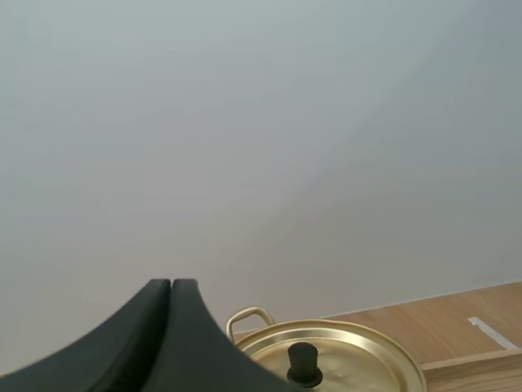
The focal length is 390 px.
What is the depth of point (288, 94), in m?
0.447
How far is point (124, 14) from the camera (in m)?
0.416
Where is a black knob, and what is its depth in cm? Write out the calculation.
Pixel: (304, 373)
Opposite edges: (304, 342), (304, 387)
Apparent size = 387 − 342 = 45 px
True size ≈ 3.3 cm
Depth = focal length × true size / apparent size = 390 × 3.3 / 45 = 28.6 cm
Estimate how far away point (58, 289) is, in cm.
49.7
